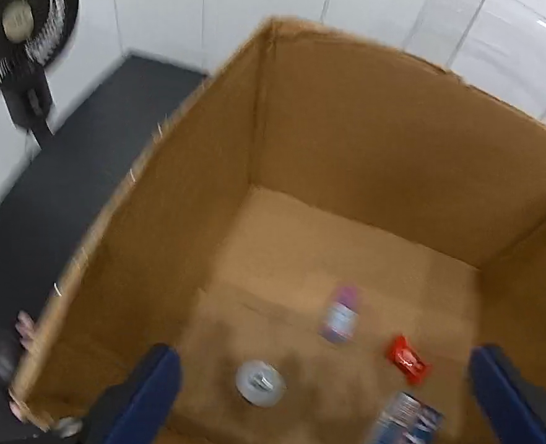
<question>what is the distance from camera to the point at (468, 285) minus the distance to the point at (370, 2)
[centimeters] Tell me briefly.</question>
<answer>Around -58.7 centimetres, I think.</answer>
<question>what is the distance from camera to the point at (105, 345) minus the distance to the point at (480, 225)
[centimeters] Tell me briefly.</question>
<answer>Around -14.0 centimetres, I think.</answer>
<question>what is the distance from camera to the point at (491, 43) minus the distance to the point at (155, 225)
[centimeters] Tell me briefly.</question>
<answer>Around 65.8 centimetres, I think.</answer>
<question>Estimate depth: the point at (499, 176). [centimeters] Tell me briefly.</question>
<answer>Looks like 27.2 centimetres.</answer>
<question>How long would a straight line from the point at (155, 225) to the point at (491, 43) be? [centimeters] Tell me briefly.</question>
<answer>Just about 107.9 centimetres.</answer>
